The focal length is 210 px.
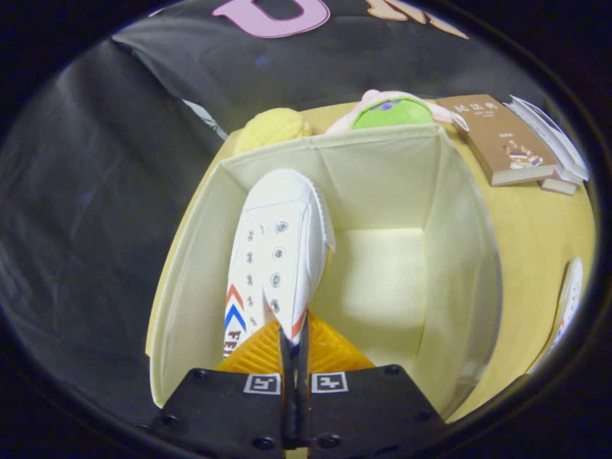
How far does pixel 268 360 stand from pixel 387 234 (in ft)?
0.707

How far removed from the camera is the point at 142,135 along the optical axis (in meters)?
0.437

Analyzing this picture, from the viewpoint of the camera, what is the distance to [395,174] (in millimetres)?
159

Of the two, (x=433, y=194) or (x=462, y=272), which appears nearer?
(x=462, y=272)

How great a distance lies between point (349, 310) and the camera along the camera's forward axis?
9.12 inches

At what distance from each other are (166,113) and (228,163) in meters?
0.654

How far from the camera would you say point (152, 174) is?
49.7cm

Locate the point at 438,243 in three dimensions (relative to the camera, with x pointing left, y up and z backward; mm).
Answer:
(-126, -14, -169)

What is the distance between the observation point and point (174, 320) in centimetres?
12.4

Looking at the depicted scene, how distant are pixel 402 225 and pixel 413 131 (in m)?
0.147

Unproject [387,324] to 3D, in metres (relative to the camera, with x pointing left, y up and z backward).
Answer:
(-0.096, -0.124, -0.206)

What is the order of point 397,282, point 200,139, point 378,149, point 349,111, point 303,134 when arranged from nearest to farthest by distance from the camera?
point 378,149, point 397,282, point 303,134, point 349,111, point 200,139

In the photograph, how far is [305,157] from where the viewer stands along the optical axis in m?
0.164

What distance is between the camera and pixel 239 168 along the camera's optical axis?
7.58 inches

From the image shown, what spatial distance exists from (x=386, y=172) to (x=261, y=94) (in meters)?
0.656

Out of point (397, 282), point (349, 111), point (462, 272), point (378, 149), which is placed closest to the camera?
point (462, 272)

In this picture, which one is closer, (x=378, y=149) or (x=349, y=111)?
(x=378, y=149)

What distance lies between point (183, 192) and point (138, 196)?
178 mm

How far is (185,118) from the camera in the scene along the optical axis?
0.588m

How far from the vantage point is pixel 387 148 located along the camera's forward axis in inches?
5.30

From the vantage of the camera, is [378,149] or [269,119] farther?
[269,119]

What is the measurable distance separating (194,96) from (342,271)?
82.7 cm

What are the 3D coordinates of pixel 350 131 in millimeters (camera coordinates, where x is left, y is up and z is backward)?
(-32, 80, -132)
